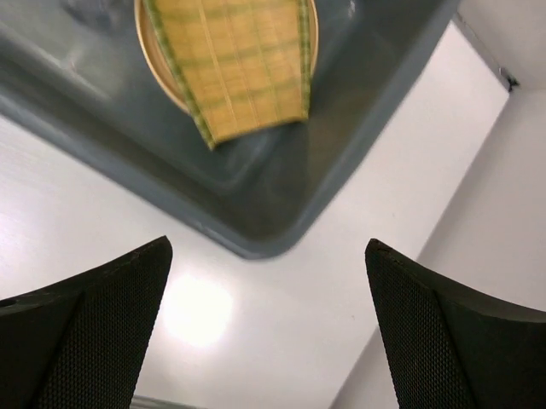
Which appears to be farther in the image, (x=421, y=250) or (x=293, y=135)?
(x=421, y=250)

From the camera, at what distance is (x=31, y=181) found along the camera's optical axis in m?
0.346

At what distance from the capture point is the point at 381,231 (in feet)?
1.817

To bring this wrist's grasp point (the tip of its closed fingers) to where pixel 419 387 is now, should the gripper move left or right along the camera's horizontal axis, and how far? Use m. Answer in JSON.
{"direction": "right", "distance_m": 0.044}

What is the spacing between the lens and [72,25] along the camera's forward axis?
0.327 m

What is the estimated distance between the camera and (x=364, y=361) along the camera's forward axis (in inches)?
23.58

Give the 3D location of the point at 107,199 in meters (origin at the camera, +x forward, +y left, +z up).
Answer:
(0.379, 0.197, 0.003)

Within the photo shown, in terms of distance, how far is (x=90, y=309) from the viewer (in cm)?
8.5

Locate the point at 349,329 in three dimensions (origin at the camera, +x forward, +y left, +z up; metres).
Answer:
(0.577, -0.119, -0.220)

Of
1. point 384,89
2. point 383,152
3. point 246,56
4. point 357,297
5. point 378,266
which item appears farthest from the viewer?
point 357,297

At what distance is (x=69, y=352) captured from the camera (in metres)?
0.078

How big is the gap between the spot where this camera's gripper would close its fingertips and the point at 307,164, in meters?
0.200

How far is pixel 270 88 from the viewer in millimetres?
379

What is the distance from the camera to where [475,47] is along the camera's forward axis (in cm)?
55.1

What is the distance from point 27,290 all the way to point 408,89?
0.453m

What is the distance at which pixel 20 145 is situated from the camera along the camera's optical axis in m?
0.335

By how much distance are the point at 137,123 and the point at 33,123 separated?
147 millimetres

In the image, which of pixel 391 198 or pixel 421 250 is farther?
pixel 421 250

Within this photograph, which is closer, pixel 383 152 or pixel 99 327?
pixel 99 327

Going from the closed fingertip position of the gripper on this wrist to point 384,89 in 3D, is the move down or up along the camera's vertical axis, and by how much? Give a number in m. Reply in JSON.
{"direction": "up", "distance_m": 0.124}

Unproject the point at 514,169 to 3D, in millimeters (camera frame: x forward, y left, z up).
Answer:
(553, -390, 55)

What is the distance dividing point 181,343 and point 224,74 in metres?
0.355

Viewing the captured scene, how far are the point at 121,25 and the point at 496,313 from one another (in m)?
0.402

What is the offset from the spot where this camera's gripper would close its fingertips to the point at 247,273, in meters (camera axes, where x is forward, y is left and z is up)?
(0.324, 0.040, -0.081)

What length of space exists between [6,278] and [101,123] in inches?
7.82

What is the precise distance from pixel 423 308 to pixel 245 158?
352mm

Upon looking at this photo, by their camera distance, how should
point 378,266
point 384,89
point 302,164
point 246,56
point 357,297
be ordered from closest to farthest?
point 378,266 < point 384,89 < point 302,164 < point 246,56 < point 357,297
